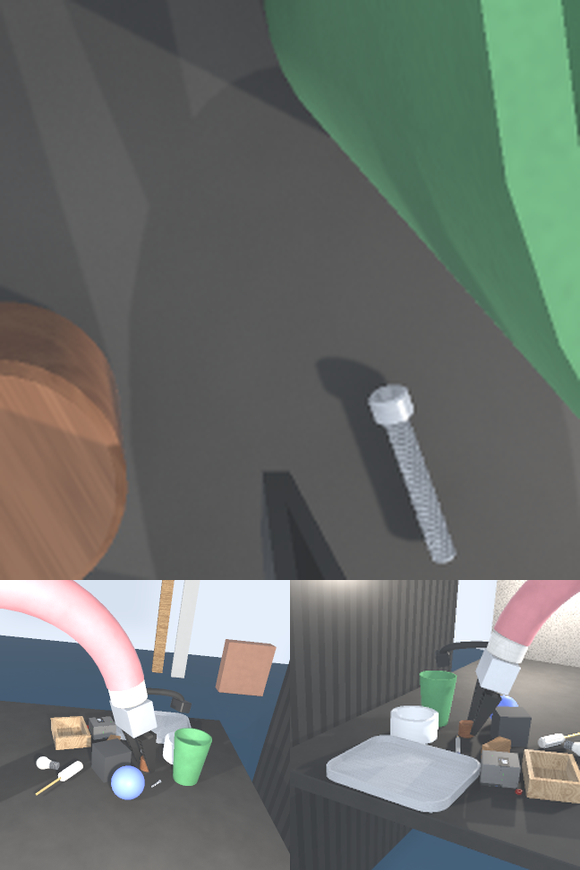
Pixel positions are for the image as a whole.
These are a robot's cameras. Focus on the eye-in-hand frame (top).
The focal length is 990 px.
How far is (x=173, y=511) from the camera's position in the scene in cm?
15.9

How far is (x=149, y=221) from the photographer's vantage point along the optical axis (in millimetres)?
145

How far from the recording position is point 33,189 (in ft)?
0.461

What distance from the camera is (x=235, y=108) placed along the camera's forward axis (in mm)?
144

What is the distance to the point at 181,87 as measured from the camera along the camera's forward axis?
14.1 cm

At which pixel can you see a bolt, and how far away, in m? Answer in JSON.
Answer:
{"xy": [411, 465], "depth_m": 0.159}

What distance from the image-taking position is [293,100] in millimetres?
145
